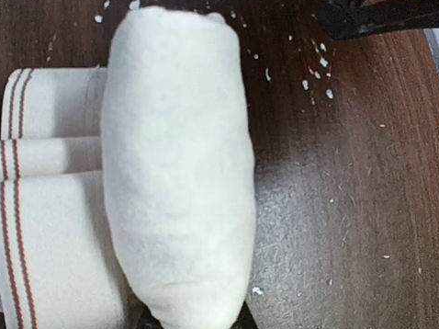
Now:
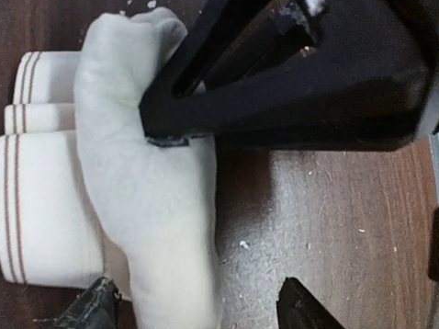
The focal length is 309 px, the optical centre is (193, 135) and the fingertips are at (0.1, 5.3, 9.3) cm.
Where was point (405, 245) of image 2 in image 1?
[430, 264]
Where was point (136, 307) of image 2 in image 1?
out of view
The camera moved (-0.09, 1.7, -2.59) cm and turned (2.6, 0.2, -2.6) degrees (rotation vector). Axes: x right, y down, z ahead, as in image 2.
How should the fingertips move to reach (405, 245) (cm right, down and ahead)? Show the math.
Same point in image 1: (430, 264)
Lens distortion: too large to triangulate
Depth: about 15.2 cm
Right of the camera: about 13.1 cm
Down from the camera: about 6.8 cm
Offset = (right, down, depth) - fingertips = (13.1, 6.8, 15.2) - (0.1, 5.3, 9.3) = (13.0, 1.5, 5.9) cm
Between the fingers? no
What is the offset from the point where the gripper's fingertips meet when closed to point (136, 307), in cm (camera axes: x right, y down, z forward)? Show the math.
Same point in image 1: out of view, so can't triangulate
Depth: about 8.2 cm
Right of the camera: about -1.7 cm
Down from the camera: about 5.1 cm
Offset = (right, down, depth) - fingertips = (-1.7, 5.1, 8.2) - (0.1, 5.3, 9.3) = (-1.8, -0.2, -1.1) cm
Between the fingers? yes
